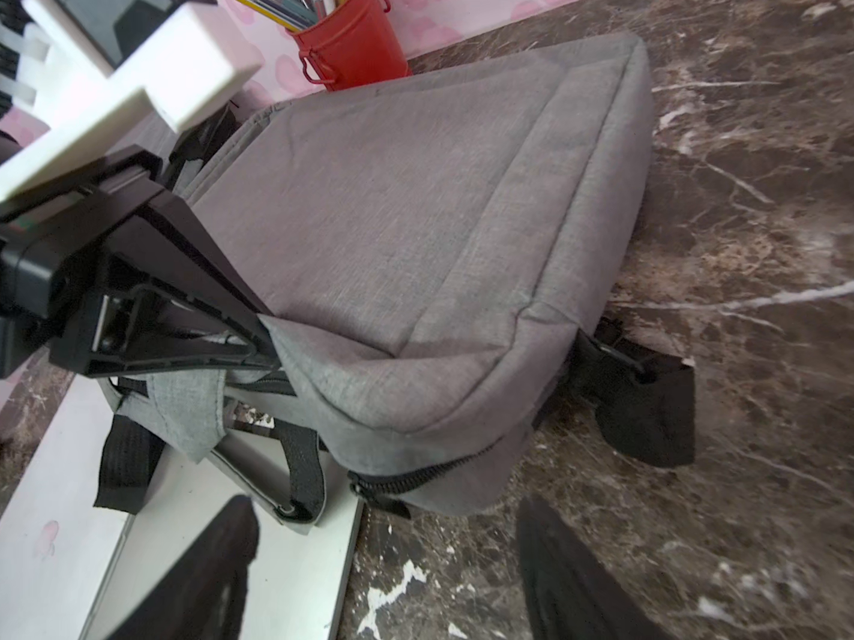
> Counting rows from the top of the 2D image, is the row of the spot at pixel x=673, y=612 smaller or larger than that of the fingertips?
Larger
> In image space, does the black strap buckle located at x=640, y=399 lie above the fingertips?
Yes
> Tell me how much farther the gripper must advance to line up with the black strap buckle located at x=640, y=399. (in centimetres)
Approximately 5.6 centimetres
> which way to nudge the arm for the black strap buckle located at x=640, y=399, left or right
Right
